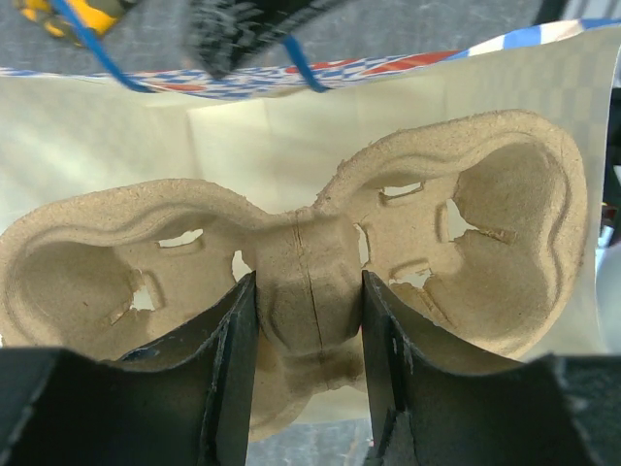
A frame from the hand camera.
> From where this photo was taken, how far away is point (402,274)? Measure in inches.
6.9 in.
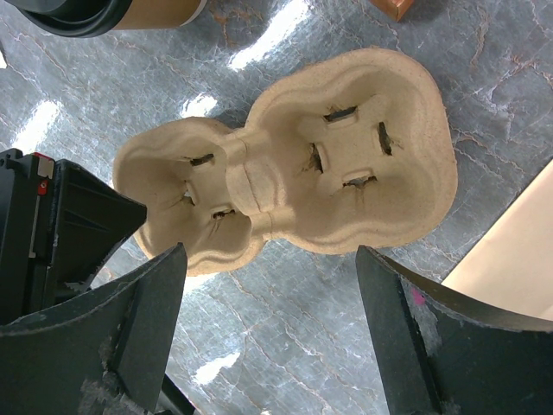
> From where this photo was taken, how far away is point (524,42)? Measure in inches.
7.3 in.
